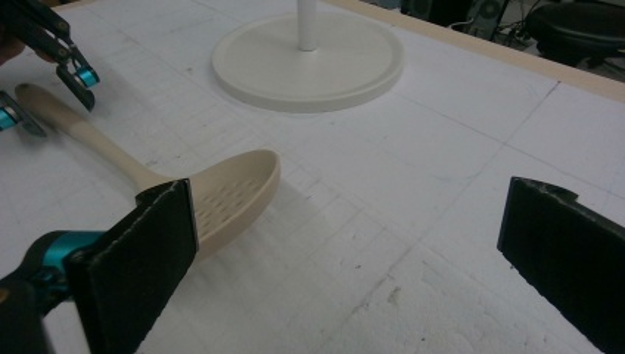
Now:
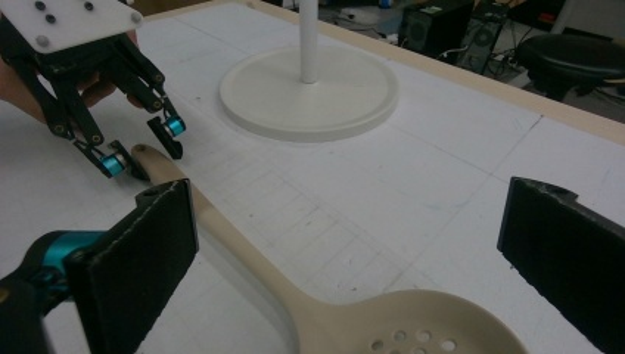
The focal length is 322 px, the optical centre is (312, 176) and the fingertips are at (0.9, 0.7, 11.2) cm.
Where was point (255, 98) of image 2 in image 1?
[250, 67]
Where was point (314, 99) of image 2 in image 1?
[313, 67]
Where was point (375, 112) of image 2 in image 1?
[378, 80]
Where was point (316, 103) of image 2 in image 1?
[315, 72]
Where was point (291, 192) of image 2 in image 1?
[288, 165]
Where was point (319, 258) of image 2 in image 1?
[319, 234]
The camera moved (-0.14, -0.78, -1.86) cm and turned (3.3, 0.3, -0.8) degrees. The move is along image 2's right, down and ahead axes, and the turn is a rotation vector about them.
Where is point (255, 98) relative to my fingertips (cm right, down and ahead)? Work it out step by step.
Same point in image 1: (250, 67)
Lens distortion: small
Without the rotation = (250, 67) rotated by (-3.3, -0.3, 0.8) degrees = (251, 86)
Disparity in y = 86 - 98 = -12 px
Pixels from centre = 86 - 176 = -90 px
Depth = (focal length × move down - pixels from centre × move ahead) / disparity = (322 × (-0.78) - (-90) × (-1.86)) / (-12) = (-251.16 - 167.4) / (-12) = -418.56 / (-12) = 34.9 cm
Right of the camera = (x - centre x) × depth / focal length = (255 - 312) × 34.9 / 322 = -6.2 cm
Down from the camera = (y - centre y) × depth / focal length = (98 - 176) × 34.9 / 322 = -8.5 cm
Offset = (right, down, depth) - fingertips = (-6.2, -8.5, 34.9) - (0.9, 0.7, 11.2) = (-7.1, -9.2, 23.7) cm
Would the fingertips close on that exact spot? no
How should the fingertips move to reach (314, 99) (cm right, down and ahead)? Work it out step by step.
Same point in image 1: (313, 67)
Lens distortion: small
Without the rotation = (313, 67) rotated by (-3.3, -0.3, 0.8) degrees = (313, 87)
Disparity in y = 87 - 99 = -12 px
Pixels from centre = 87 - 176 = -89 px
Depth = (focal length × move down - pixels from centre × move ahead) / disparity = (322 × (-0.78) - (-89) × (-1.86)) / (-12) = (-251.16 - 165.54) / (-12) = -416.7 / (-12) = 34.7 cm
Right of the camera = (x - centre x) × depth / focal length = (314 - 312) × 34.7 / 322 = 0.2 cm
Down from the camera = (y - centre y) × depth / focal length = (99 - 176) × 34.7 / 322 = -8.3 cm
Offset = (right, down, depth) - fingertips = (0.2, -8.3, 34.7) - (0.9, 0.7, 11.2) = (-0.7, -9.0, 23.5) cm
Would the fingertips close on that exact spot? no
